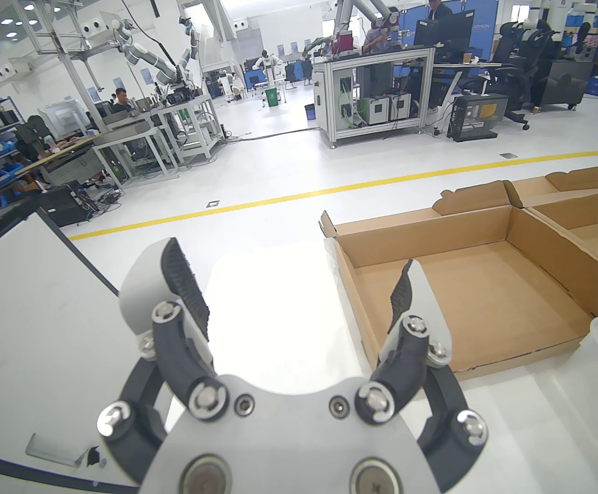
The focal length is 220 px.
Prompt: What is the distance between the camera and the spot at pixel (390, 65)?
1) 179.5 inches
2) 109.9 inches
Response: 2

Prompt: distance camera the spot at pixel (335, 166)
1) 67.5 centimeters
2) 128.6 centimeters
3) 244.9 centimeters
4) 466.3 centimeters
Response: 3

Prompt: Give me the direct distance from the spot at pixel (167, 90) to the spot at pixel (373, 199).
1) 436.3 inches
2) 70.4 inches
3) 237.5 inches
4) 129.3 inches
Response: 4

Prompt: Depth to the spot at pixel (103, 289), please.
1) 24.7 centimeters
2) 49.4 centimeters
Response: 2

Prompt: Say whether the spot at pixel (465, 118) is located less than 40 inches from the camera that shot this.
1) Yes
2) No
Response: 2

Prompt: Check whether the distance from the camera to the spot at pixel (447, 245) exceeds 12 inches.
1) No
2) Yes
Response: 2

